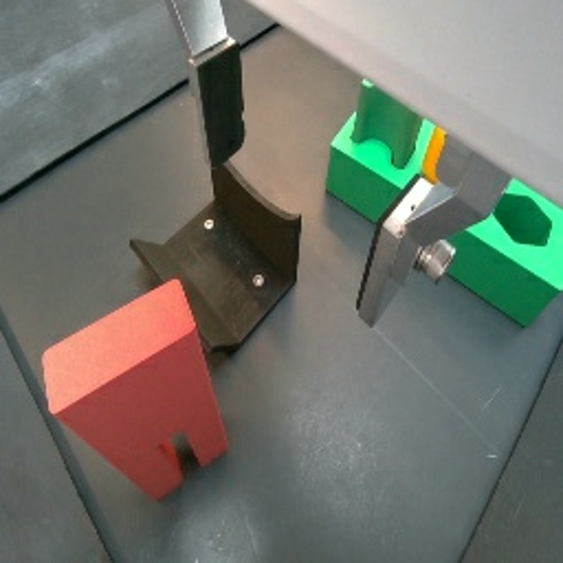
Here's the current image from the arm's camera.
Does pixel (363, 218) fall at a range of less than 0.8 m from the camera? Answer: Yes.
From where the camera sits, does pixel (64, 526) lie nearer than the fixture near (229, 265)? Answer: Yes.
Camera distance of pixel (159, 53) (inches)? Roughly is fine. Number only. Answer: 18
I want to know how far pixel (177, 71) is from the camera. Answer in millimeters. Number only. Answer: 478
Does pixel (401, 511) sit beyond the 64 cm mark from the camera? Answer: No.
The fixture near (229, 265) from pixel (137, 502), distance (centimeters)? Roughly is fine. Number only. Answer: 17
